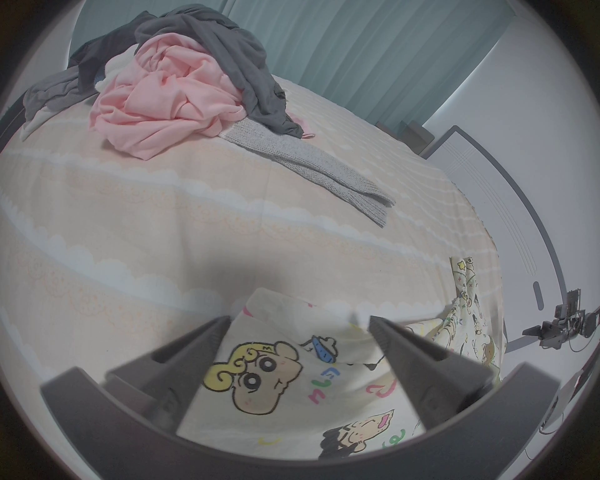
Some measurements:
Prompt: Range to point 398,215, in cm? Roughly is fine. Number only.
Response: 24

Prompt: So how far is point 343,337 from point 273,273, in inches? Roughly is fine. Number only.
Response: 2

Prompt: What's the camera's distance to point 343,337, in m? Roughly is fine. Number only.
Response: 0.08

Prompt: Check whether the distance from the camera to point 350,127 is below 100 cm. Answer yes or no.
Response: yes

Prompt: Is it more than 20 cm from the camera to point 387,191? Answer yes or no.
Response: yes

